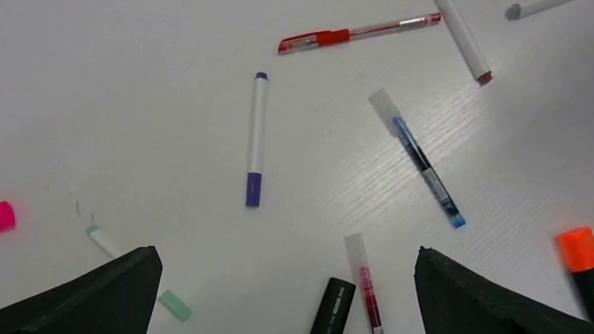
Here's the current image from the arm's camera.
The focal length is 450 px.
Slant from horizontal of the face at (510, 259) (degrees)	0°
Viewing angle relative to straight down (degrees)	10°
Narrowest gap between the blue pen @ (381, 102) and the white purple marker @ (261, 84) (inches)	3.6 inches
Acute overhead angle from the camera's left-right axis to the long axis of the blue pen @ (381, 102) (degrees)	58°
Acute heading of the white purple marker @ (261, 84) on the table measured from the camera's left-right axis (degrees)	87°
